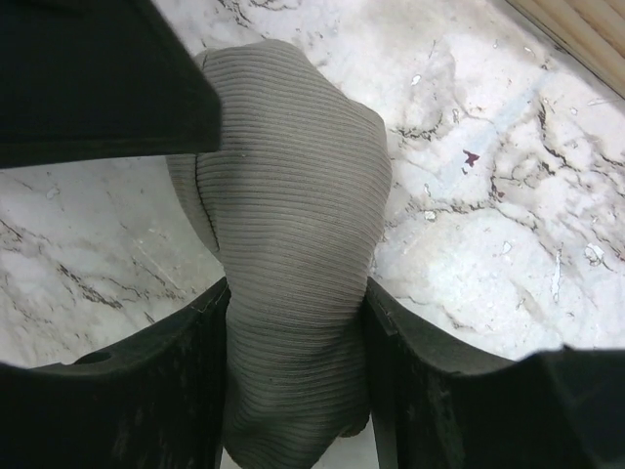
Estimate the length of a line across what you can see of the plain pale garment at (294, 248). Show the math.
True span ≈ 12.6 cm
Edge pixels: (258, 44), (330, 443)
Apparent span = √((330 - 258)² + (443 - 44)²) = 405 px
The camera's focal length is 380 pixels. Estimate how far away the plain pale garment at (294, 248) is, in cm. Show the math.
Depth = focal length · true span / apparent span = 380 · 12.6 / 405 = 11.8 cm
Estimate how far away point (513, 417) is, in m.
0.039
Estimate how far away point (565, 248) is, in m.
0.151
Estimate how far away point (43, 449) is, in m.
0.046
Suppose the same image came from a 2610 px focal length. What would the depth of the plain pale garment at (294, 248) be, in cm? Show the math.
Depth = focal length · true span / apparent span = 2610 · 12.6 / 405 = 81.2 cm
